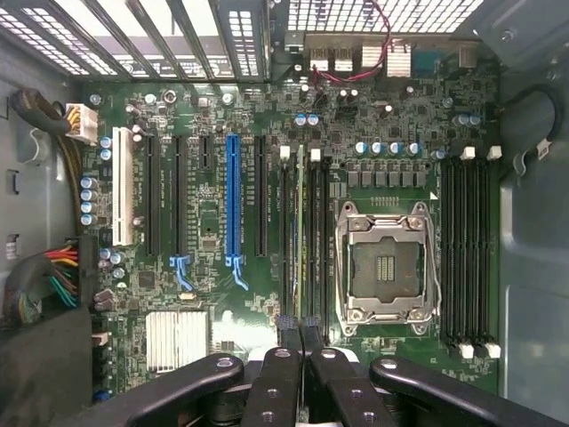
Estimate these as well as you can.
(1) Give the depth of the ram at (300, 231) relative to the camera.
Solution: 265 millimeters
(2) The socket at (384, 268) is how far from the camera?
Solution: 269 millimeters
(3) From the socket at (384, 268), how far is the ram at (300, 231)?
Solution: 71 millimeters
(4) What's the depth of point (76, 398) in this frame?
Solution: 225 millimeters
